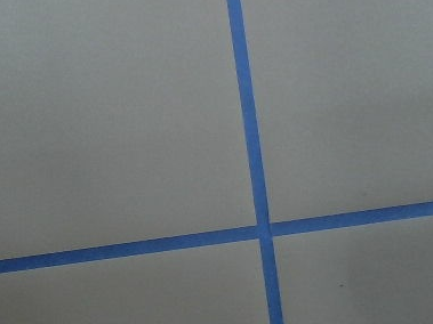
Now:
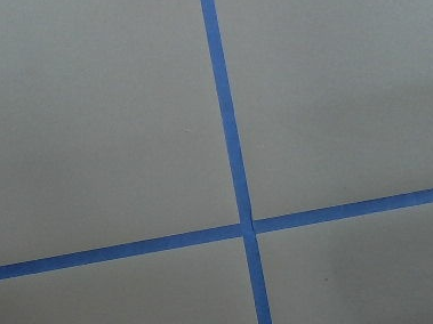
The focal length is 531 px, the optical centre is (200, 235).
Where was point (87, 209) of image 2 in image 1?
[104, 205]
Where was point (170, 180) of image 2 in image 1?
[188, 179]
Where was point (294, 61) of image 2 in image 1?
[319, 62]
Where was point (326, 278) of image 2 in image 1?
[340, 285]
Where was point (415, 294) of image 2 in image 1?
[430, 305]
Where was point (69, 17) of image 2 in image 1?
[92, 10]
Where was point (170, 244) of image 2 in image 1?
[185, 243]
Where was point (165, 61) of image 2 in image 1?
[187, 57]
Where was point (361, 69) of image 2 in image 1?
[388, 72]
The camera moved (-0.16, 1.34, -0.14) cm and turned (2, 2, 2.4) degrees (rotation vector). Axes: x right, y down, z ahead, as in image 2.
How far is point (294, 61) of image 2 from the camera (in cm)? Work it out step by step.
Same point in image 1: (319, 62)
Lens distortion: small
Corrected for the turn = (319, 62) rotated by (-2, -2, -2.4) degrees = (292, 79)
Shift in y = 79 − 61 = 18 px
Pixels from centre = 79 − 235 = -156 px
Depth = (focal length × move down − pixels from centre × move ahead) ÷ shift = (531 × 1.34 − (-156) × (-0.14)) ÷ 18 = (711.54 − 21.84) ÷ 18 = 689.7 ÷ 18 = 38.3 cm
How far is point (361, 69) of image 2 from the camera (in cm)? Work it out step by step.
Same point in image 1: (388, 72)
Lens distortion: small
Corrected for the turn = (388, 72) rotated by (-2, -2, -2.4) degrees = (359, 87)
Shift in y = 87 − 69 = 18 px
Pixels from centre = 87 − 235 = -148 px
Depth = (focal length × move down − pixels from centre × move ahead) ÷ shift = (531 × 1.34 − (-148) × (-0.14)) ÷ 18 = (711.54 − 20.72) ÷ 18 = 690.82 ÷ 18 = 38.4 cm
